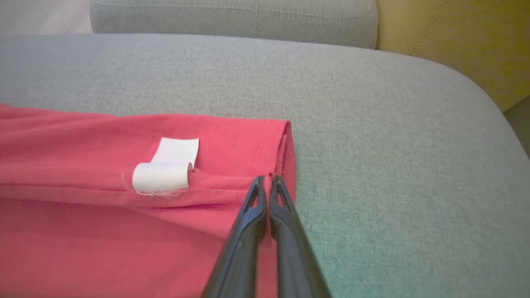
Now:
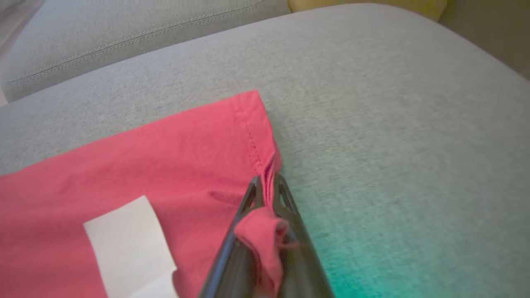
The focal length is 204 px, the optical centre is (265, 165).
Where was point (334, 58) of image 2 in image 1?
[392, 130]
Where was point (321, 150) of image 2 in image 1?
[342, 217]
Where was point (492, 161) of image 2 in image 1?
[472, 288]
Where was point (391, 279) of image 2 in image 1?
out of view
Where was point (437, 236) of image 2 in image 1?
out of view
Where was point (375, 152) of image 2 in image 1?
[384, 239]
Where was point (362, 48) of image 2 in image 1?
[423, 129]
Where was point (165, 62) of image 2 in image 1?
[244, 63]
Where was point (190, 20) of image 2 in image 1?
[279, 12]
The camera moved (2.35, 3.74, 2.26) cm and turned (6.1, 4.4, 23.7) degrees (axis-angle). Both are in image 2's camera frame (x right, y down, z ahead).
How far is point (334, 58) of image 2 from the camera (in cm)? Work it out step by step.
Match in image 1: (392, 130)
Lens distortion: small
With the camera's turn undone = (392, 130) rotated by (-6.1, -4.4, -23.7) degrees = (350, 111)
Shift in y = 111 − 58 = 53 px
Pixels from centre = 111 − 165 = -54 px
Depth = (focal length × move down − pixels from centre × move ahead) ÷ shift = (204 × 3.74 − (-54) × 2.26) ÷ 53 = (762.96 − (-122.04)) ÷ 53 = 885 ÷ 53 = 16.7 cm
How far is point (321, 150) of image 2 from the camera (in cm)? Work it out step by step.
Match in image 1: (342, 217)
Lens distortion: small
With the camera's turn undone = (342, 217) rotated by (-6.1, -4.4, -23.7) degrees = (345, 206)
Shift in y = 206 − 150 = 56 px
Pixels from centre = 206 − 165 = 41 px
Depth = (focal length × move down − pixels from centre × move ahead) ÷ shift = (204 × 3.74 − 41 × 2.26) ÷ 56 = (762.96 − 92.66) ÷ 56 = 670.3 ÷ 56 = 12.0 cm
